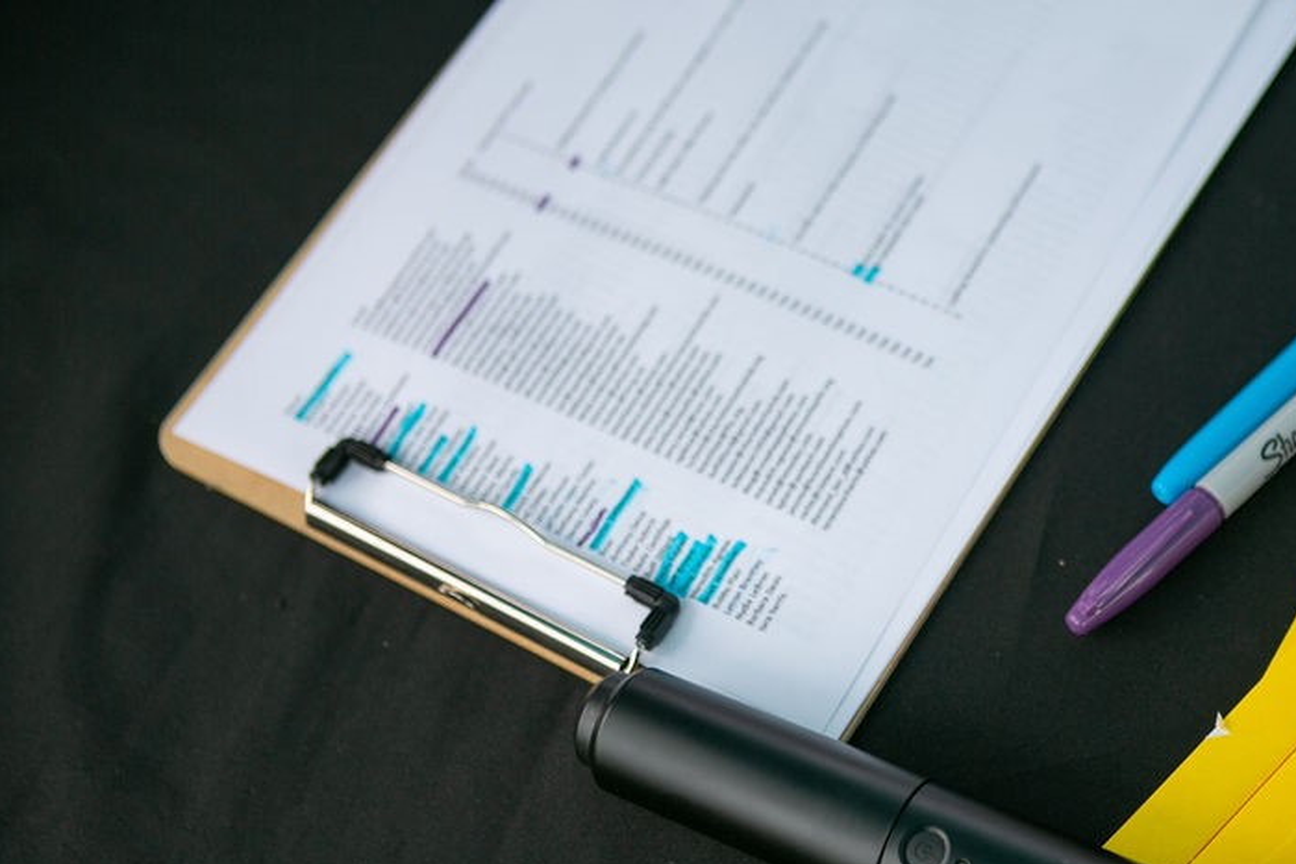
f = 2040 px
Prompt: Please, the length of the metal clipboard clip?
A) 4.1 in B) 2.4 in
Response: A)

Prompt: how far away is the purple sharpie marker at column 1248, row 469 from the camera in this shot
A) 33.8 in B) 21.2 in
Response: B)

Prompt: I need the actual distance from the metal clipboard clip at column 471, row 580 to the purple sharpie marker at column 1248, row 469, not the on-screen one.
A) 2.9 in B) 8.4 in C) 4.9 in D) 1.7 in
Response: B)

